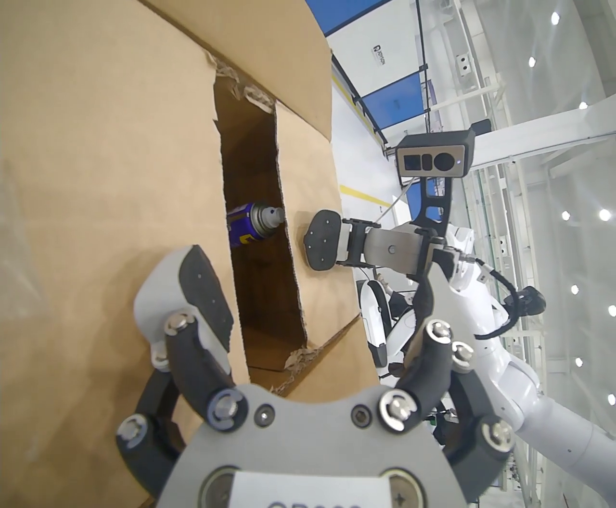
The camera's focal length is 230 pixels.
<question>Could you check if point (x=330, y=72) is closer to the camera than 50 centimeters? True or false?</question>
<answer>true</answer>
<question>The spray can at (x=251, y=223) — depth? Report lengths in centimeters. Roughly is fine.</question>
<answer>around 24 centimeters</answer>
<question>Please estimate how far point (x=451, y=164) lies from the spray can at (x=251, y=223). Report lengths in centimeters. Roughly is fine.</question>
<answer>around 20 centimeters</answer>
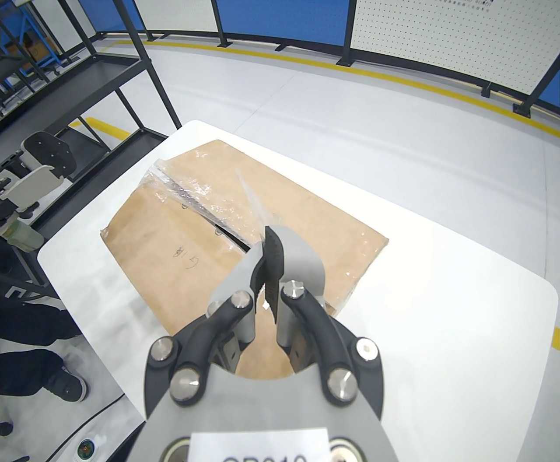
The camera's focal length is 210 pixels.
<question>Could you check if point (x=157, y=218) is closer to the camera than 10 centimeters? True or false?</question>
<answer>false</answer>
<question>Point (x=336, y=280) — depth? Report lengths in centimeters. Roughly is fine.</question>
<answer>around 23 centimeters</answer>
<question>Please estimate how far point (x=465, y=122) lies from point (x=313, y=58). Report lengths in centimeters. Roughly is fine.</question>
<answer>around 150 centimeters</answer>
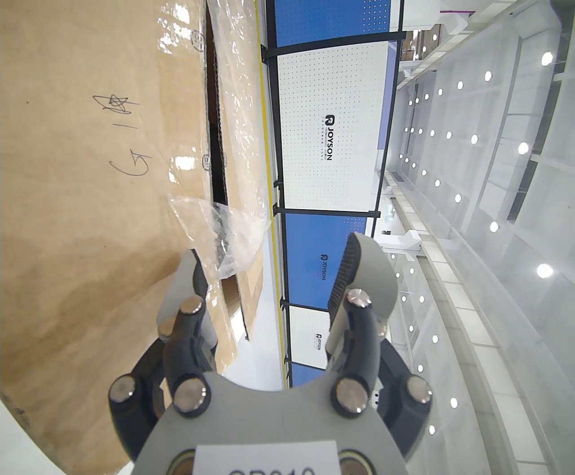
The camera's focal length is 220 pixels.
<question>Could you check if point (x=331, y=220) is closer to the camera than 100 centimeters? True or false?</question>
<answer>false</answer>
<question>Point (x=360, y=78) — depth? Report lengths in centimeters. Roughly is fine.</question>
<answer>around 185 centimeters</answer>
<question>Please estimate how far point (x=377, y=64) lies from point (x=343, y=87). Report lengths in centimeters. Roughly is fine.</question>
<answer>around 32 centimeters</answer>
